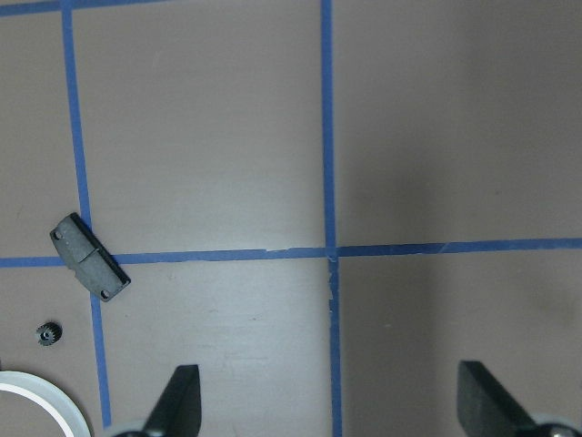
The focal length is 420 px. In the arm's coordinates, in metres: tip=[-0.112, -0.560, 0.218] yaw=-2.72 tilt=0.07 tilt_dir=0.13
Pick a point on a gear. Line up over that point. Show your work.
Gear: at (49, 332)
Where the gripper would land: (326, 256)
Error right in the image ≈ -0.280 m
Error up in the image ≈ -0.074 m
Image right, in the arm's axes = (cos(yaw), sin(yaw)) = (cos(-2.72), sin(-2.72)) = (-0.912, -0.409)
Image up, in the arm's axes = (-sin(yaw), cos(yaw)) = (0.409, -0.912)
Move = error right × image right + error up × image up = -0.280 × (-0.912, -0.409) + (-0.074) × (0.409, -0.912) = (0.225, 0.182) m
Goal = tip + move = (-0.112, -0.560) + (0.225, 0.182) = (0.113, -0.378) m
Length of the move = √(0.225² + 0.182²) = 0.289 m
Lined up before moving (within 0.02 m)? 0.289 ≥ 0.02, so no
